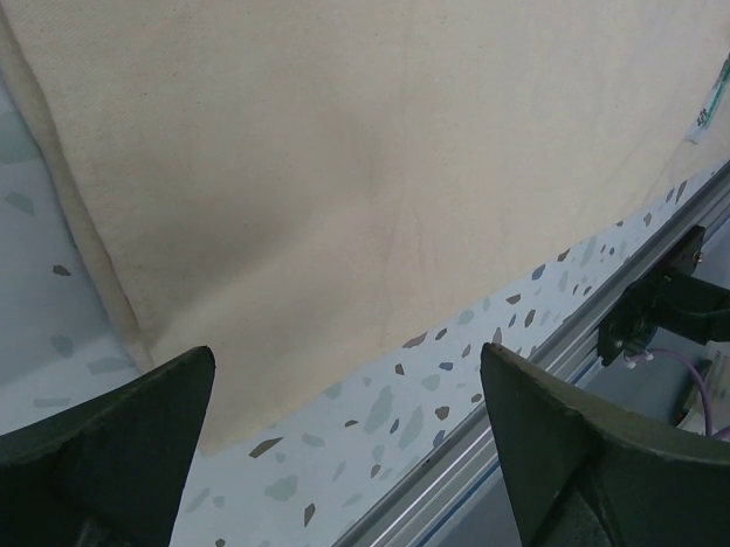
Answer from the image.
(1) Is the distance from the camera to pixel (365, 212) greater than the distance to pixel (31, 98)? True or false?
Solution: True
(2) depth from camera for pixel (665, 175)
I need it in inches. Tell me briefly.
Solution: The distance from the camera to pixel (665, 175) is 15.7 inches.
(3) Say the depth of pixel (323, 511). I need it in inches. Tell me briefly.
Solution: The depth of pixel (323, 511) is 11.3 inches.
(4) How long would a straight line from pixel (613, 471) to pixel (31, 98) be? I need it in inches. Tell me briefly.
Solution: The 3D distance between pixel (613, 471) and pixel (31, 98) comes to 6.3 inches.
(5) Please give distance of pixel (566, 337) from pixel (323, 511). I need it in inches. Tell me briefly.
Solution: Pixel (323, 511) lies at a distance from pixel (566, 337) of about 10.4 inches.
